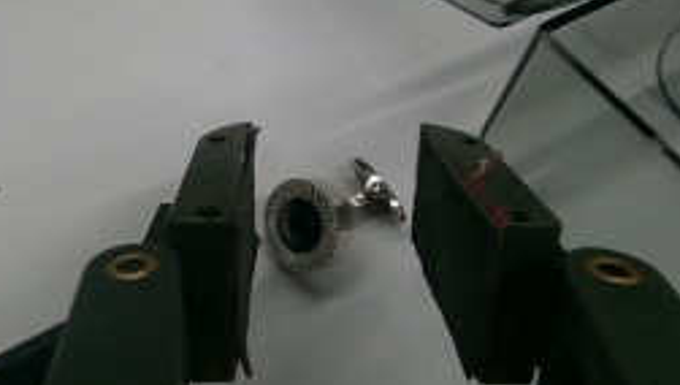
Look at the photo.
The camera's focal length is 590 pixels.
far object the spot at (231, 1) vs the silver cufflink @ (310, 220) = spot at (231, 1)
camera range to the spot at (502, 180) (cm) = 8.2
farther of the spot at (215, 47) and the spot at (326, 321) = spot at (215, 47)
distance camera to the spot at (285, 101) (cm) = 14.1
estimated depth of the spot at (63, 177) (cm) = 12.2
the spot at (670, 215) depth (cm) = 12.2
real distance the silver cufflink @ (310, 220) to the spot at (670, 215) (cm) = 7.1
